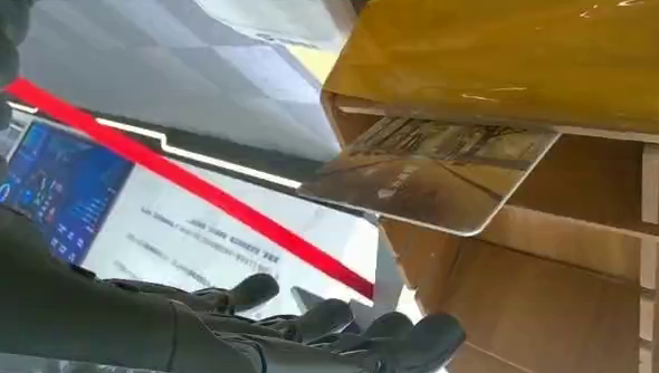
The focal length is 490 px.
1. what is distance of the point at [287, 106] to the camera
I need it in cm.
280.0 centimeters
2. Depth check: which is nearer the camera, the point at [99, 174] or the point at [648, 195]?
The point at [648, 195]
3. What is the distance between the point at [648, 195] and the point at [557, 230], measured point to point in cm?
9.7 centimeters
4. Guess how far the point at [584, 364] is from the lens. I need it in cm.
19.2 centimeters
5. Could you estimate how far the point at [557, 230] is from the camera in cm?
20.4 centimeters
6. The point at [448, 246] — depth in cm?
23.9 centimeters
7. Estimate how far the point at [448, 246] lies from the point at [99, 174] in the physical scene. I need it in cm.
569.9 centimeters
